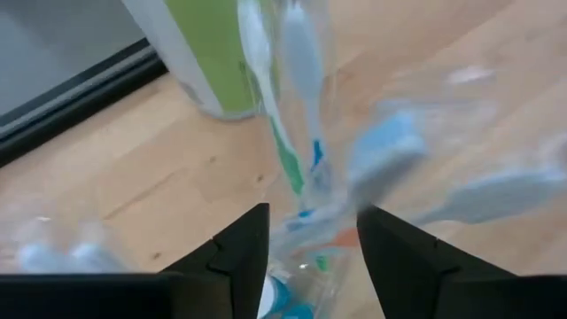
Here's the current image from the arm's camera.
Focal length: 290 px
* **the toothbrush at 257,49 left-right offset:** 24 mm to the left.
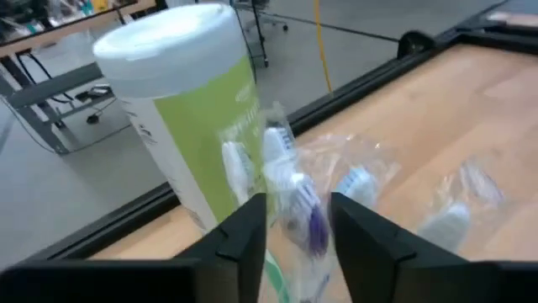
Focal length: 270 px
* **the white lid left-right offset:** 64 mm to the left.
